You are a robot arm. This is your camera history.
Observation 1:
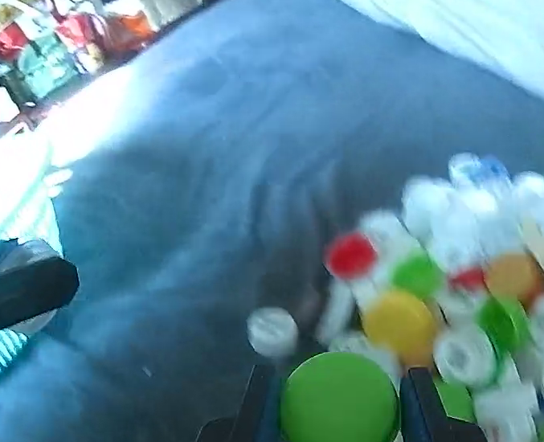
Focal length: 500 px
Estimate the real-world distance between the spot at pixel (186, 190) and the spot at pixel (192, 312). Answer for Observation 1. The actual distance between the spot at pixel (186, 190) and the spot at pixel (192, 312) is close to 19 centimeters.
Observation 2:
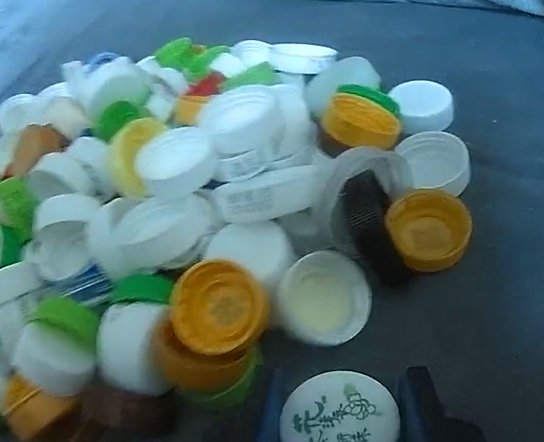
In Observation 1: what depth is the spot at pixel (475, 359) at From where the picture was taken, the spot at pixel (475, 359) is about 22 centimeters away.
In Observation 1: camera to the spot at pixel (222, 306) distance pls Along the camera's viewing axis, the spot at pixel (222, 306) is 35 centimeters out.
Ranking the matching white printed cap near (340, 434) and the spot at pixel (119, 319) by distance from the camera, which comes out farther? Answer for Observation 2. Seen from the camera, of the matching white printed cap near (340, 434) and the spot at pixel (119, 319) the further one is the spot at pixel (119, 319).
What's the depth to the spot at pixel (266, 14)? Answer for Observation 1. From where the picture was taken, the spot at pixel (266, 14) is about 100 centimeters away.
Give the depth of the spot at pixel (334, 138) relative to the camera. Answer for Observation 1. The spot at pixel (334, 138) appears at a camera distance of 50 centimeters.
